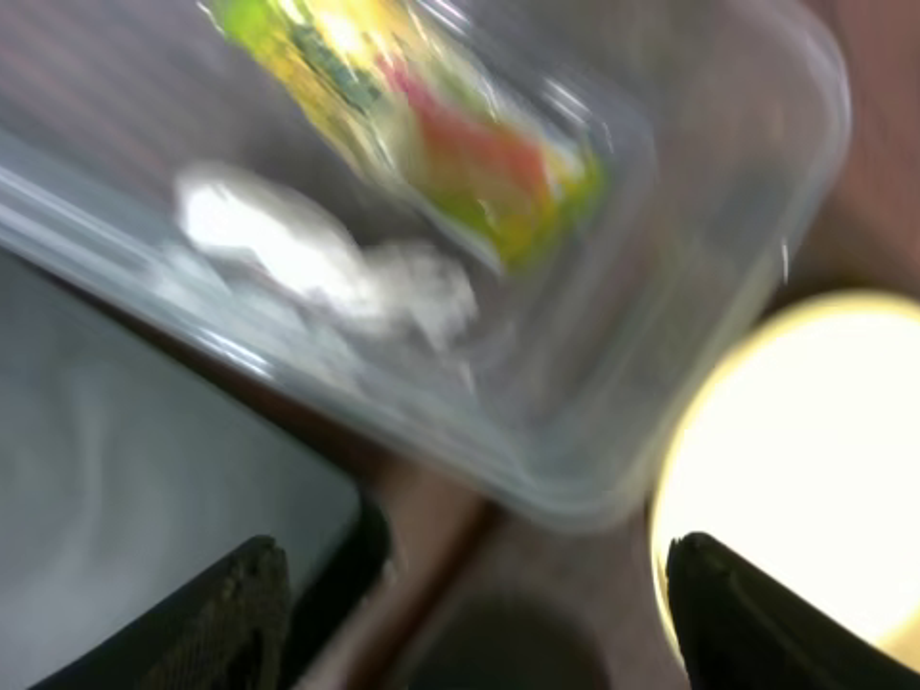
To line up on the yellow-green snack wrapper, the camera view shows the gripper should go up.
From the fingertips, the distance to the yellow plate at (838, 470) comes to 0.254 m.
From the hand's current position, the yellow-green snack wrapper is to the left.
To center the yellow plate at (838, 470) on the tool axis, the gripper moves 0.167 m to the right and 0.104 m down.
